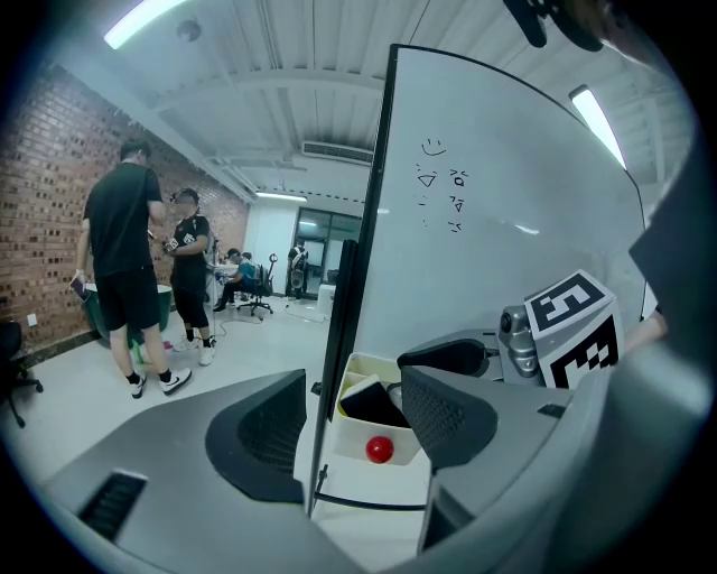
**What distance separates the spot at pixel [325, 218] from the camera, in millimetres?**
I'd say 3538 millimetres.

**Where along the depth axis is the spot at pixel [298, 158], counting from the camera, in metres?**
Estimated at 2.20 metres.

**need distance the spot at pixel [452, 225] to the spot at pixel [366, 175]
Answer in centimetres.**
Around 290 centimetres, point to point.

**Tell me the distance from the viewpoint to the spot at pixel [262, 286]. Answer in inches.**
It's about 119 inches away.

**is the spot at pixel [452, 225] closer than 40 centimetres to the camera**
Yes

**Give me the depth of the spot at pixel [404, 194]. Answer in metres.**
Close to 0.23 metres.

